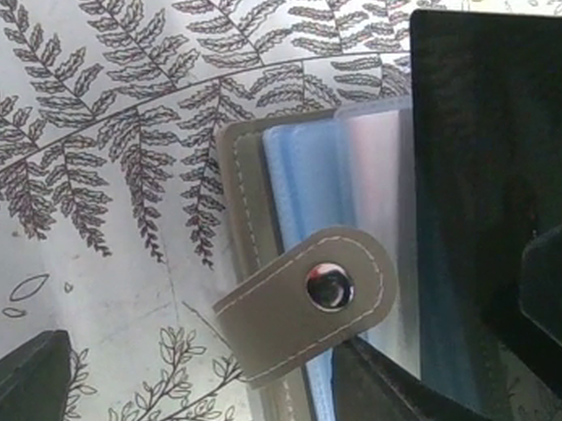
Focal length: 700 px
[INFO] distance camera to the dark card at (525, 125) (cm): 13.4
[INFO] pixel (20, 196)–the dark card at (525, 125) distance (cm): 10.2
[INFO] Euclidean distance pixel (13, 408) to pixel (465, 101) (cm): 9.6
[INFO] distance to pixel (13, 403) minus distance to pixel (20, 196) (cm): -3.9
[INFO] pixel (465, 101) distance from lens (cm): 13.4
